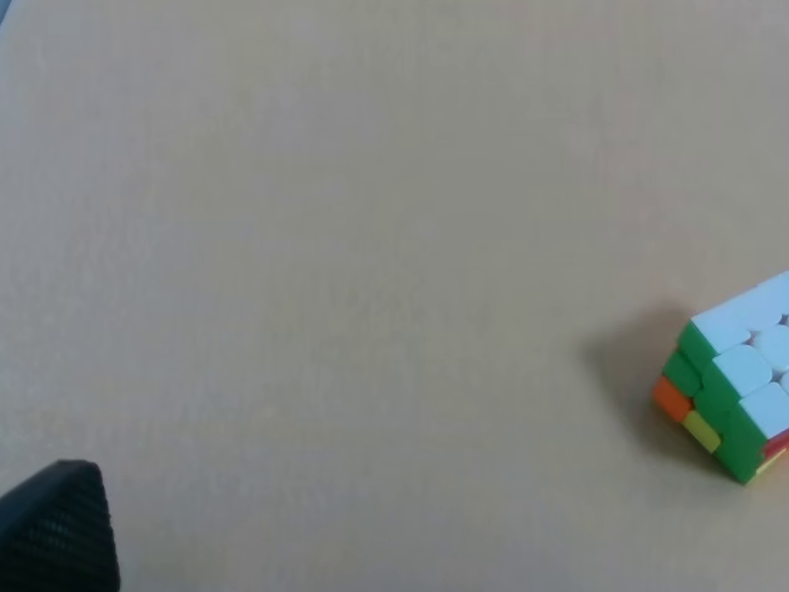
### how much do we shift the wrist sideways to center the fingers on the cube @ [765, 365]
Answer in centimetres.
12.4 cm right.

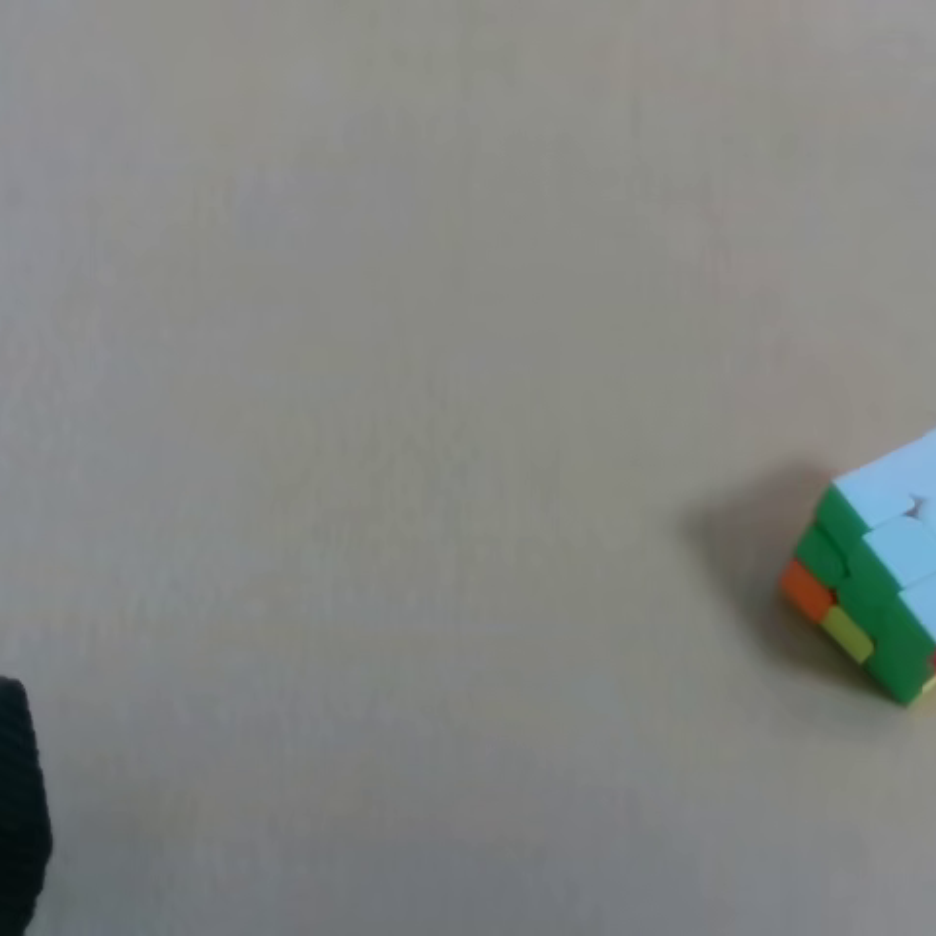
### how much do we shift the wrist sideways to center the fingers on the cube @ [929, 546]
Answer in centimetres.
12.2 cm right.

